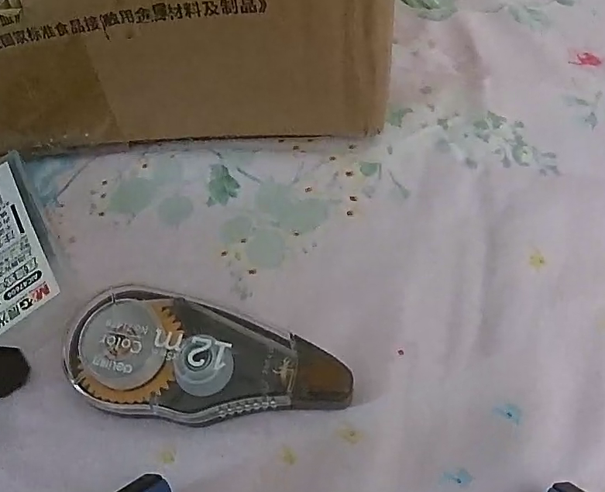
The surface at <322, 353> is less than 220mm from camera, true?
yes

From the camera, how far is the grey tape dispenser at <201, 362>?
roughly 157mm

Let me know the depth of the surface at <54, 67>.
roughly 182mm

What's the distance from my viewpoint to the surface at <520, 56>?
roughly 241mm

